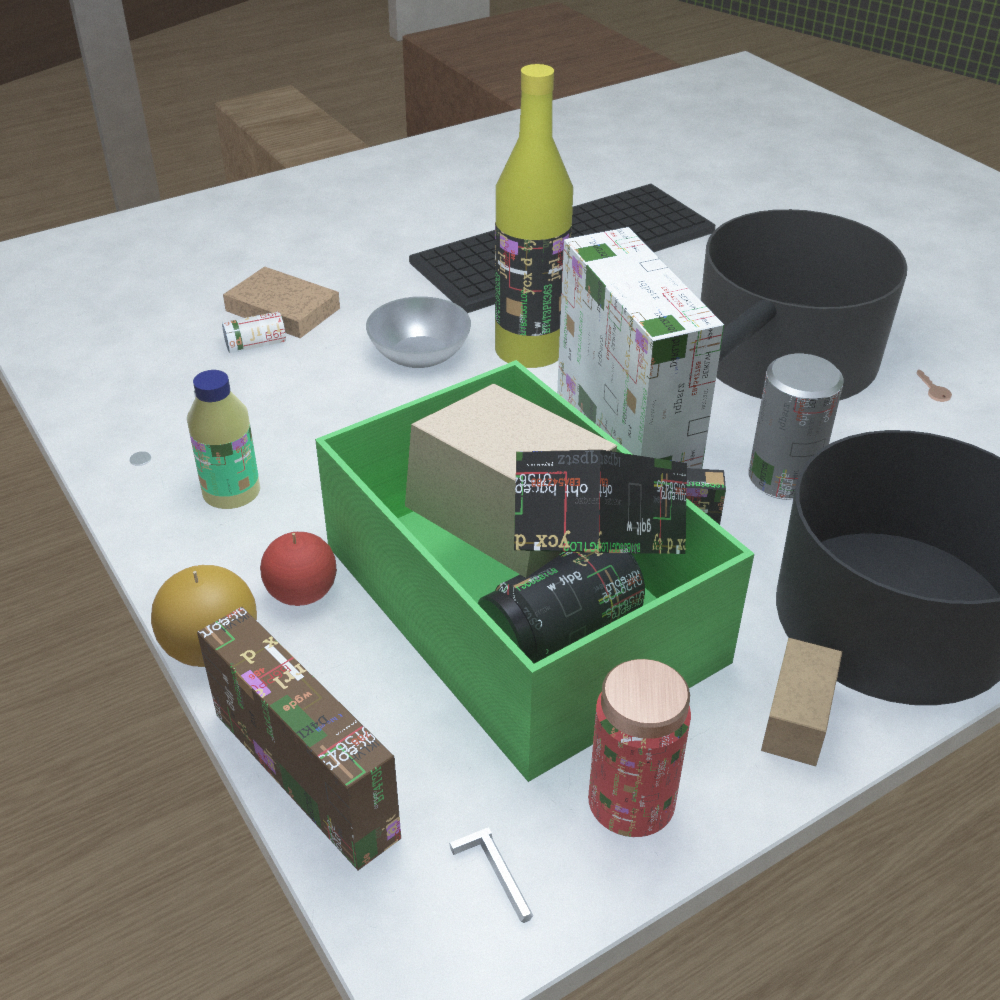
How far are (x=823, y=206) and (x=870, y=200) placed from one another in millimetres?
67

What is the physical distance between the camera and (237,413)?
3.395ft

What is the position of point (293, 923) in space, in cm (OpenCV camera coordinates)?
(-27.7, 56.8, 160.1)

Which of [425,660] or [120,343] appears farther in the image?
[120,343]

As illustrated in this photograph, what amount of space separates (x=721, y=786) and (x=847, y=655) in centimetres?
14.7

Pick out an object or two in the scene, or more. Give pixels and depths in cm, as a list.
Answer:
- key [935,389]: 122.4 cm
- box [482,468]: 90.3 cm

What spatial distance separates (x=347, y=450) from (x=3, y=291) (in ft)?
2.006

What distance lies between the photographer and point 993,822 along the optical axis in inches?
67.98

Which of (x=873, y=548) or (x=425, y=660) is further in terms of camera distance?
(x=873, y=548)

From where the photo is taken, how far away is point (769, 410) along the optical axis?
1.048 meters

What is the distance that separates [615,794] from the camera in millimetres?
796

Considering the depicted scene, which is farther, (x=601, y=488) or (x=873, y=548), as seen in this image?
(x=873, y=548)

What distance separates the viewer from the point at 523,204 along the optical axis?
44.63 inches

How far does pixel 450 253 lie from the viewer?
140.1 centimetres

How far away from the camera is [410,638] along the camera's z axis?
37.66 inches

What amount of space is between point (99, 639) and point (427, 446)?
1245 mm

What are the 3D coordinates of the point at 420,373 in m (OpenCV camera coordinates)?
(-0.083, -0.132, 1.246)

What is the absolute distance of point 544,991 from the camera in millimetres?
747
